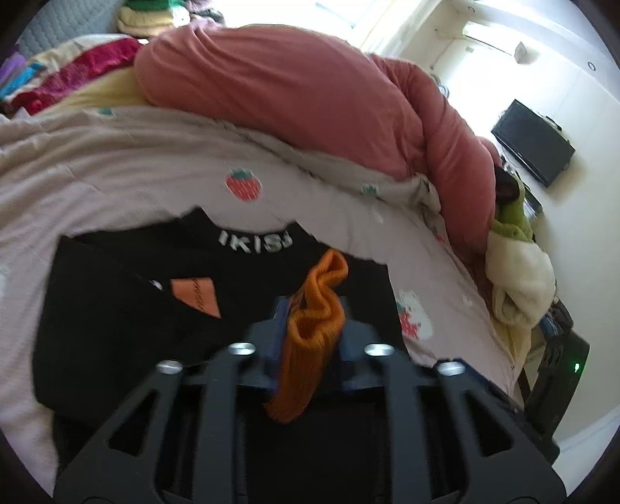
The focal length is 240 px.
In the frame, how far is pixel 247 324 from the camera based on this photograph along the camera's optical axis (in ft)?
0.669

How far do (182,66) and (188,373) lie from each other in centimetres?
50.6

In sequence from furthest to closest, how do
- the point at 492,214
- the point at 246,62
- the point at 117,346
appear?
the point at 492,214 → the point at 246,62 → the point at 117,346

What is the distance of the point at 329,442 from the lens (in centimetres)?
16.0

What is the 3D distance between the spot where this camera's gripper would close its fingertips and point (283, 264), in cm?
15.0

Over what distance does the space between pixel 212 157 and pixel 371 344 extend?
1.224 ft

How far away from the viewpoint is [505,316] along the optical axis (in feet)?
1.534

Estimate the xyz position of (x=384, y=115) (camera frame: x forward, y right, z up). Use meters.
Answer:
(0.425, 0.157, 0.275)

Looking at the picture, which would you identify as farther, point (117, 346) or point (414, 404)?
point (117, 346)

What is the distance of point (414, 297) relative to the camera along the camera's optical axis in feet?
1.209

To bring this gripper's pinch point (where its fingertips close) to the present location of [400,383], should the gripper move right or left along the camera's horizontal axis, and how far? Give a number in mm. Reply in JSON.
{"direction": "right", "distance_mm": 28}

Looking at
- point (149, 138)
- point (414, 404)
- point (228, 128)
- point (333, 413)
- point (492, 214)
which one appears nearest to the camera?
point (414, 404)

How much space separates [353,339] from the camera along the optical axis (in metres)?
0.088

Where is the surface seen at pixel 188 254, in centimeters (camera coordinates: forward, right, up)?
(22.2, -12.4, -0.7)

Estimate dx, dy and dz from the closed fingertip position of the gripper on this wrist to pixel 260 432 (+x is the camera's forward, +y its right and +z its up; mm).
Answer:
(14, -39, -112)

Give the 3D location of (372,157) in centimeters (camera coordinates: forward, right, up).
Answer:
(47.9, 13.5, 19.5)

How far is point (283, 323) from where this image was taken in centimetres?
9.7

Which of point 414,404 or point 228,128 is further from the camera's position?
point 228,128

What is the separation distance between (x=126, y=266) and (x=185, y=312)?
0.245 feet

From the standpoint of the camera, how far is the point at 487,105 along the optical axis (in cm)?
175.6

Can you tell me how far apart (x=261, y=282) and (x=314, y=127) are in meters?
0.319

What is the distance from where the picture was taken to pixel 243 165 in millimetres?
377

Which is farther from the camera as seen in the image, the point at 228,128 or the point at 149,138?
the point at 228,128

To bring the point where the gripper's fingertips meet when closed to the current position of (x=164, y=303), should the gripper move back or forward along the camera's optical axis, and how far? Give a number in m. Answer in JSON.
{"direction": "forward", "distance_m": 0.040}

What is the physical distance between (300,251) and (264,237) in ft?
0.164

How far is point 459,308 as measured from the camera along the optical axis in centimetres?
41.1

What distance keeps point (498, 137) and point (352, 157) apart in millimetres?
2048
